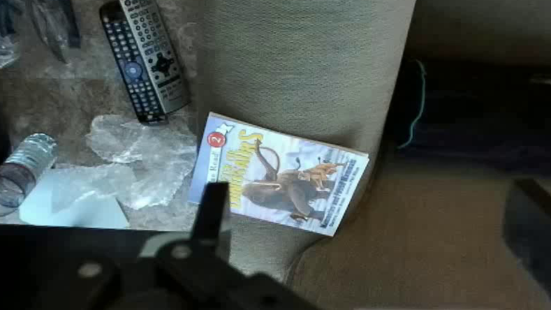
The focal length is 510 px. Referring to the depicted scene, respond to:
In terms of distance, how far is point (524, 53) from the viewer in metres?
0.878

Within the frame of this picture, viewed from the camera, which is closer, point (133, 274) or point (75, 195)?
point (133, 274)

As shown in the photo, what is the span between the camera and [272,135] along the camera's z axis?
0.708 m

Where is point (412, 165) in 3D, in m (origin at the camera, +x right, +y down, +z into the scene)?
(0.240, 0.019, 0.902)

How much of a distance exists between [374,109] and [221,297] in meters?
0.679

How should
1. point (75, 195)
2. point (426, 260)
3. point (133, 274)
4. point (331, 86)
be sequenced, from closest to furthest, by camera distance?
point (133, 274) → point (331, 86) → point (426, 260) → point (75, 195)

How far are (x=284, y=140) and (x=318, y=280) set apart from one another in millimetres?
222

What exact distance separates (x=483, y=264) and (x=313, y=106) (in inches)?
14.37

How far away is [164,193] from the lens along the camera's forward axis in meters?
0.919

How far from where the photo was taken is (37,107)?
89.1cm

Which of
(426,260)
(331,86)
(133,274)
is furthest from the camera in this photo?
(426,260)

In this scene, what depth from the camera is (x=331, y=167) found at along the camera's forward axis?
29.04 inches

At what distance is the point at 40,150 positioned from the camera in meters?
0.896

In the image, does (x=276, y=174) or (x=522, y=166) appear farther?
(x=522, y=166)

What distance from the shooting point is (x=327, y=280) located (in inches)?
30.35

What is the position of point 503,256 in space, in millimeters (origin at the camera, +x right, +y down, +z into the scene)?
(350, 155, 795)

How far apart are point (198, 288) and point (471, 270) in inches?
29.93

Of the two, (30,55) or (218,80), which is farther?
(30,55)

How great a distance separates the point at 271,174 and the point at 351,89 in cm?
17.1

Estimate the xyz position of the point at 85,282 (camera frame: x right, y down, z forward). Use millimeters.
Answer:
(-38, 25, 103)

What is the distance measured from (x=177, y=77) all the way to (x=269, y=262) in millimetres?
343

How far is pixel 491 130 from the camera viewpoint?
0.827 metres

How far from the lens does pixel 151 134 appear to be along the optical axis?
0.880m
